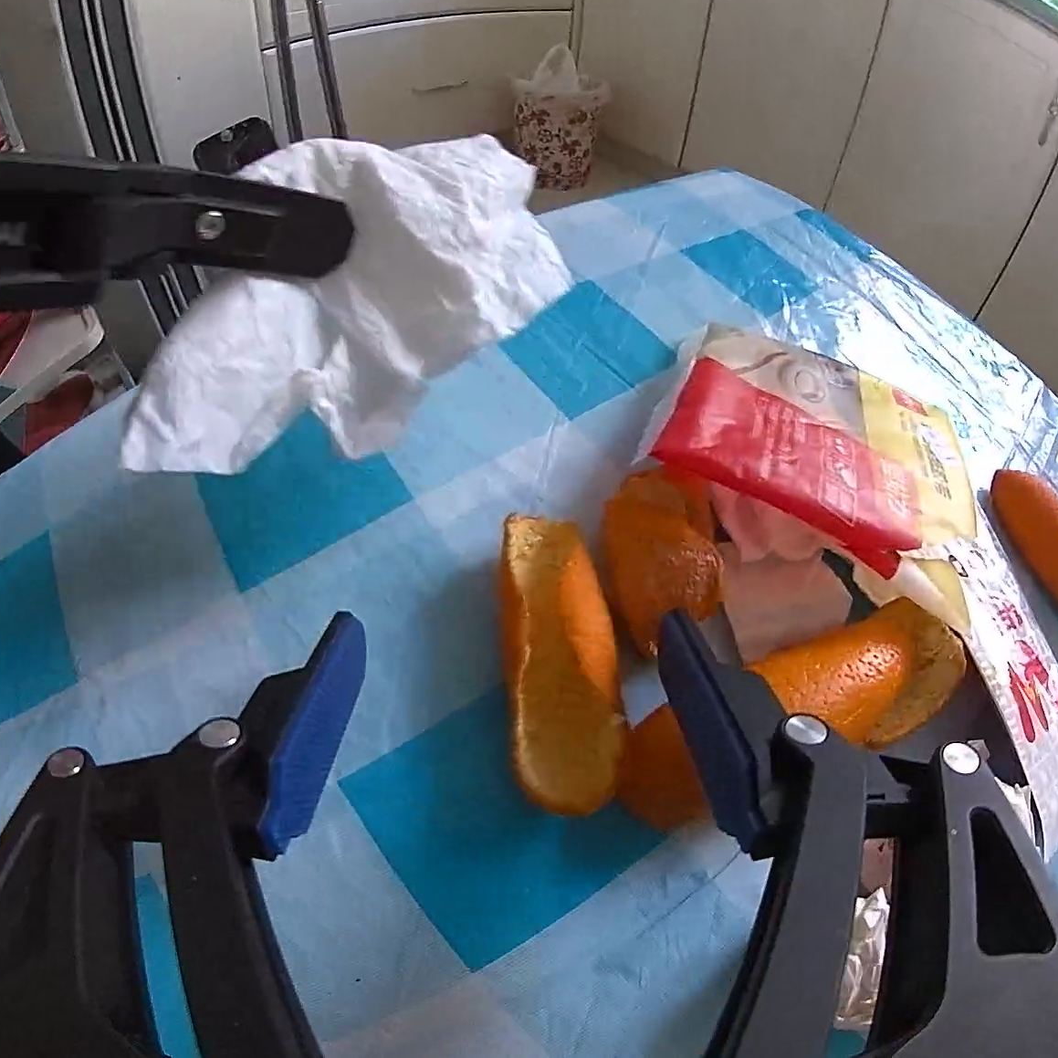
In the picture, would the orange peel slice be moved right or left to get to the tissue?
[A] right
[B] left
B
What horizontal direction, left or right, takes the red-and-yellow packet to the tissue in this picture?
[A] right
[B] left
B
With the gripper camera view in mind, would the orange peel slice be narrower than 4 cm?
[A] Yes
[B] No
A
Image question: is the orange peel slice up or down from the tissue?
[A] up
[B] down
B
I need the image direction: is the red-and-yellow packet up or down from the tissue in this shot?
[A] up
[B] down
B
